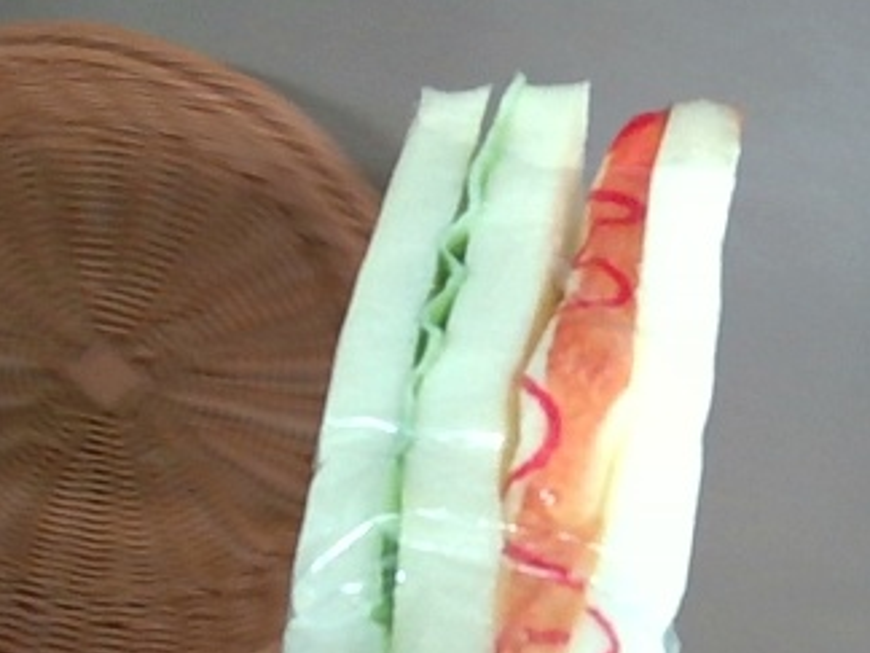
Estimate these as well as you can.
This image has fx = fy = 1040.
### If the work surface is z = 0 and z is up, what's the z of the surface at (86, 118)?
15 millimeters.

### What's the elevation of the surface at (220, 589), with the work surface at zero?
19 millimeters.

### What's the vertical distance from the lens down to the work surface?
465 millimeters.

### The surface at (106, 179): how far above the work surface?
15 millimeters.

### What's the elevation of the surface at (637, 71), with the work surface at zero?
0 millimeters.

